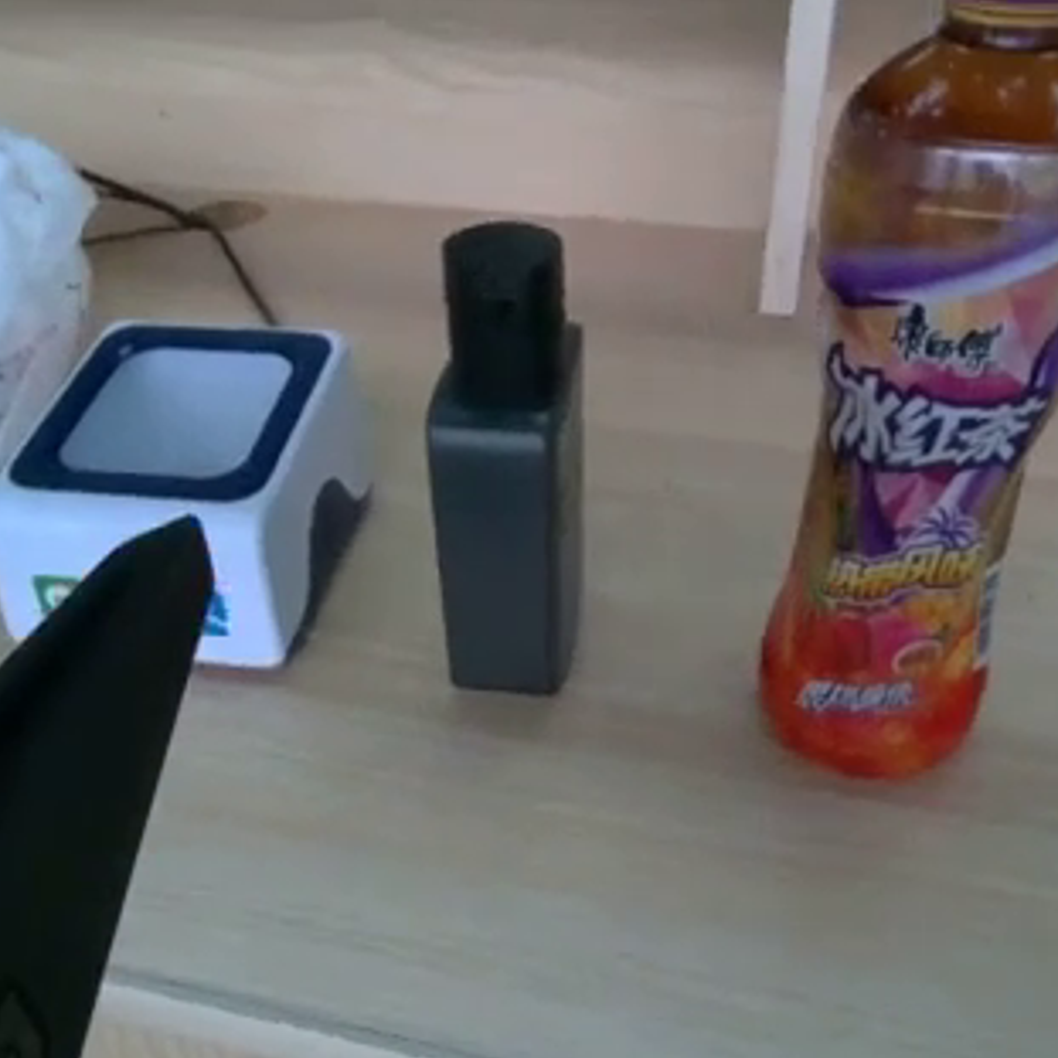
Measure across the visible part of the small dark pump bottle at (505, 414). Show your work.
Actual size ≈ 13.8 cm
Endpoints: (505, 222), (505, 692)
Size in pixels = 692 − 222 = 470 px
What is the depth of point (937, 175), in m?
0.220
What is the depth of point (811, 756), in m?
0.320
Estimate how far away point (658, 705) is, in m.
0.348
